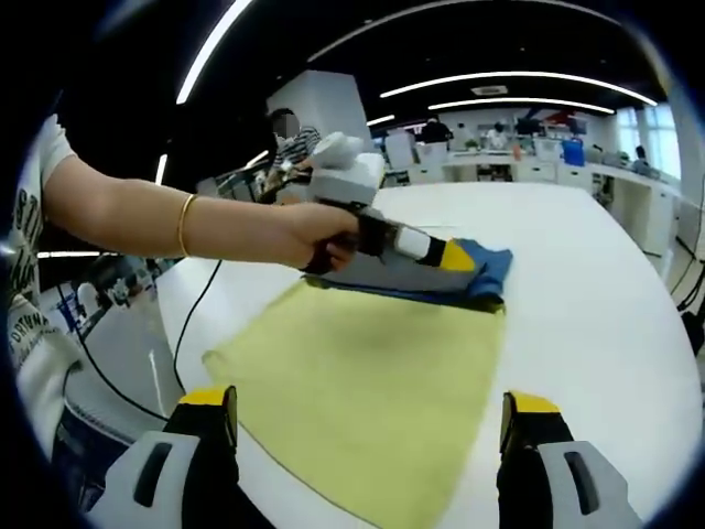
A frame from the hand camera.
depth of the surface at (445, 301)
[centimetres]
27.6 cm
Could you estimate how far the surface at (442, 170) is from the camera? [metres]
2.111 m
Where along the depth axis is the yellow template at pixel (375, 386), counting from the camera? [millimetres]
202 mm
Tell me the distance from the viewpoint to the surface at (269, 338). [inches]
12.0 in
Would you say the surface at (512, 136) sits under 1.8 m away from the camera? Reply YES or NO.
NO
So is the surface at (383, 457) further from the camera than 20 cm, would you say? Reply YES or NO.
NO
